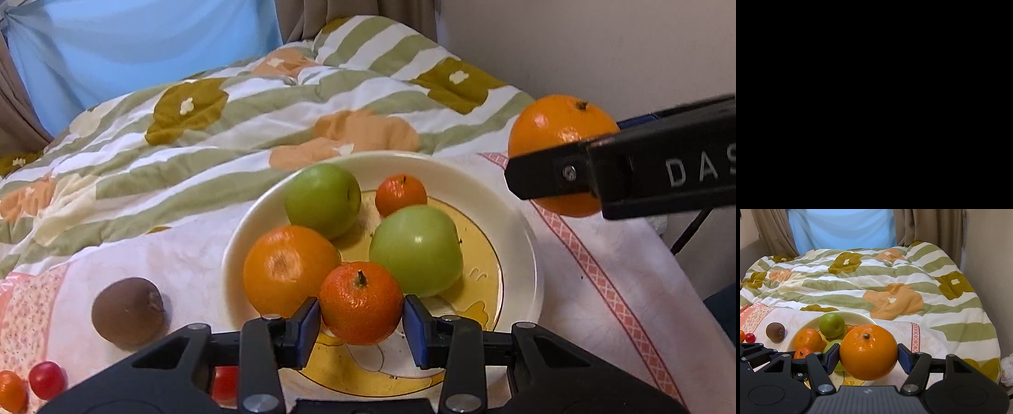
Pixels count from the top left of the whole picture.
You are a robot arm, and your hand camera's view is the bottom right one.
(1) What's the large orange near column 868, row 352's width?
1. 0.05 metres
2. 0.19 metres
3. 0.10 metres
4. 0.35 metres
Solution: 1
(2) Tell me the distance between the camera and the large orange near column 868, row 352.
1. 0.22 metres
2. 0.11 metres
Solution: 2
